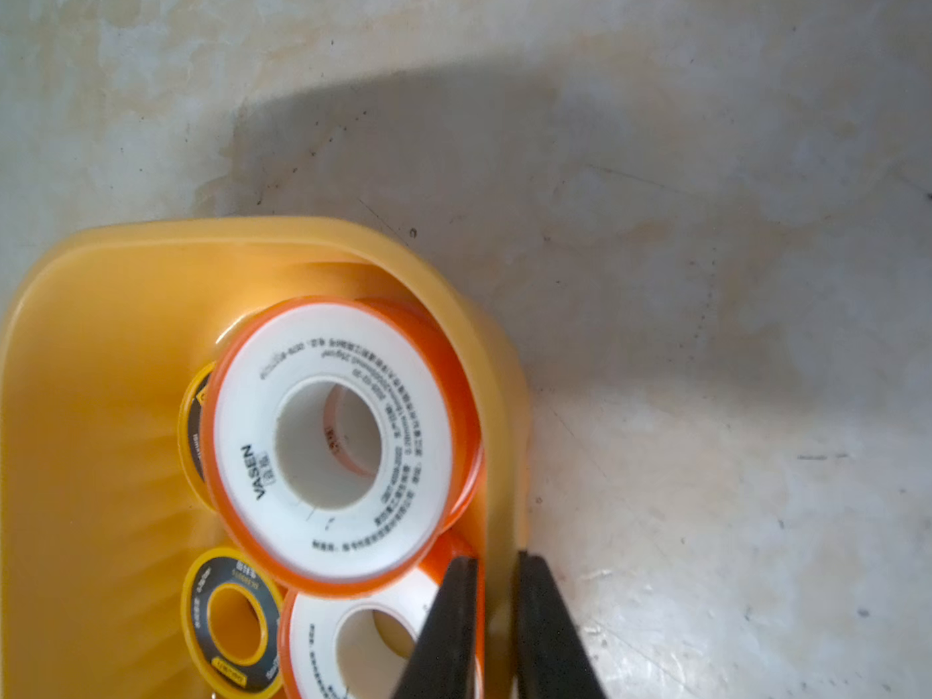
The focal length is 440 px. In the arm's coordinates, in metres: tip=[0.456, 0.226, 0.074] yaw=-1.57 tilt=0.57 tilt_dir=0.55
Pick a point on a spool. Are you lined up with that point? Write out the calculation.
Spool: pixel (337, 518)
Going straight down, the gripper lands at: (535, 492)
Gap right in the image ≈ -0.040 m
Gap up in the image ≈ 0.005 m (measured in the arm's xy plane; from this camera angle, the point appears below the landing spot)
Image right, in the arm's axes = (cos(yaw), sin(yaw)) = (cos(-1.57), sin(-1.57)) = (0.001, -1.000)
Image up, in the arm's axes = (-sin(yaw), cos(yaw)) = (1.000, 0.001)
Move = gap right * image right + gap up * image up = -0.040 * (0.001, -1.000) + 0.005 * (1.000, 0.001) = (0.005, 0.040) m
Goal = tip + move = (0.456, 0.226) + (0.005, 0.040) = (0.461, 0.266) m
Distance to move = sqrt(0.005^2 + 0.040^2) = 0.040 m
Lined up (within 0.02 m)? 0.040 >= 0.02, so no
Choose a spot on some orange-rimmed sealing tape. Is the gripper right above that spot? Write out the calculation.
Orange-rimmed sealing tape: pixel (345, 640)
Going straight down, the gripper lands at: (535, 492)
Gap right in the image ≈ -0.056 m
Gap up in the image ≈ -0.043 m
Image right, in the arm's axes = (cos(yaw), sin(yaw)) = (cos(-1.57), sin(-1.57)) = (0.001, -1.000)
Image up, in the arm's axes = (-sin(yaw), cos(yaw)) = (1.000, 0.001)
Move = gap right * image right + gap up * image up = -0.056 * (0.001, -1.000) + (-0.043) * (1.000, 0.001) = (-0.043, 0.056) m
Goal = tip + move = (0.456, 0.226) + (-0.043, 0.056) = (0.413, 0.282) m
Distance to move = sqrt((-0.043)^2 + 0.056^2) = 0.071 m
Lined up (within 0.02 m)? 0.071 >= 0.02, so no
